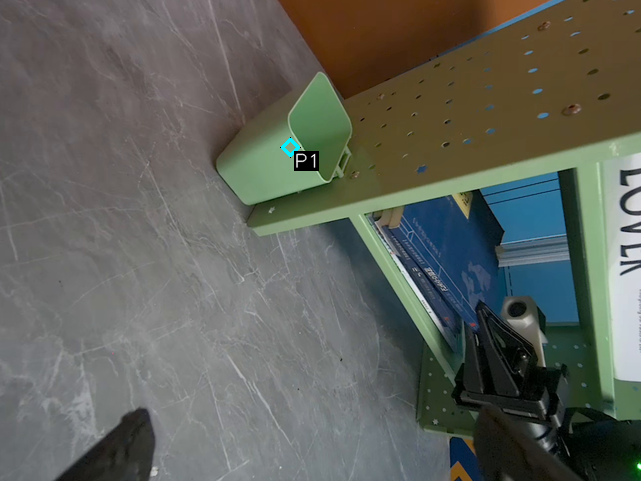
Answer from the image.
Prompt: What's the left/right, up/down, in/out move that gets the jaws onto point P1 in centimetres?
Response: left 1.6 cm, then up 3.3 cm, then forward 19.0 cm

